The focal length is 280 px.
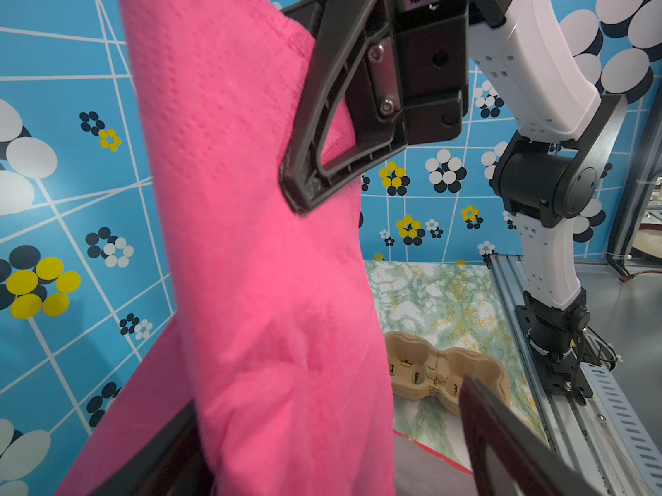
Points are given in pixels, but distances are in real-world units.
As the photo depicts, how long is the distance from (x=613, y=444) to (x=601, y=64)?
0.69 meters

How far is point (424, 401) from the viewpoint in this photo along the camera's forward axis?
0.49 meters

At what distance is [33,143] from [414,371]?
0.70m

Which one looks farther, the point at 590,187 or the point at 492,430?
the point at 590,187

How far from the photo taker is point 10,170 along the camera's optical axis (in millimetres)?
392

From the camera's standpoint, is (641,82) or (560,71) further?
(641,82)

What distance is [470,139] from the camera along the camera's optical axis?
700 millimetres

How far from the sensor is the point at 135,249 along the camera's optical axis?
580 millimetres

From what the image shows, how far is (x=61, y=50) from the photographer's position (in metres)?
0.42

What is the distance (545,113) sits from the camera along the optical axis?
267 millimetres

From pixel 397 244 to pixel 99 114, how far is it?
2.507 feet

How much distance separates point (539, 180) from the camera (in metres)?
0.31

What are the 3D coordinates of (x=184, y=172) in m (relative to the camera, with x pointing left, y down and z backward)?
(0.029, -0.014, -0.055)

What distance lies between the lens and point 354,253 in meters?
0.12

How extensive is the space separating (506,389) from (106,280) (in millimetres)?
716

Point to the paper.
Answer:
(262, 257)

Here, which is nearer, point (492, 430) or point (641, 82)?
point (492, 430)

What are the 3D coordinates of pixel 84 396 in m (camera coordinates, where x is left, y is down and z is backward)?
(0.433, 0.242, -0.513)
